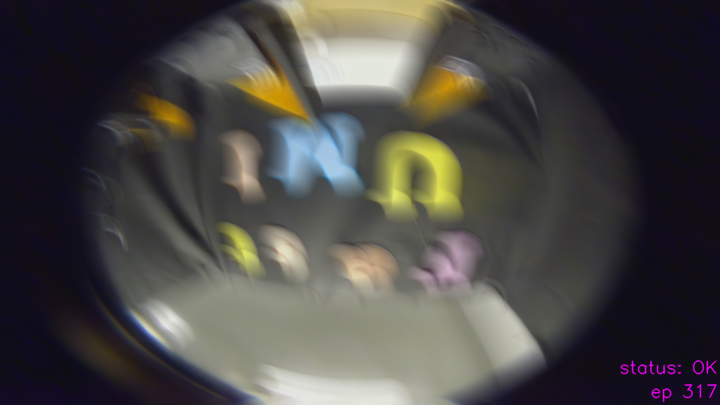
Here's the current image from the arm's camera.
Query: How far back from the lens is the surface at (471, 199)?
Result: 0.696 metres.
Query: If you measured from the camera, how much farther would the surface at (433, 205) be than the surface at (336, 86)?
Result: 0.219 metres.
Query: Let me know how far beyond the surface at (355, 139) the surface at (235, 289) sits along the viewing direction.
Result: 1.159 metres.
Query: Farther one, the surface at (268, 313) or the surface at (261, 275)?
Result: The surface at (268, 313).
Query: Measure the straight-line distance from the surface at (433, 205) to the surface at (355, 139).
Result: 0.453 metres.
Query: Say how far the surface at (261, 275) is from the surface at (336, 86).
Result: 1.298 metres.
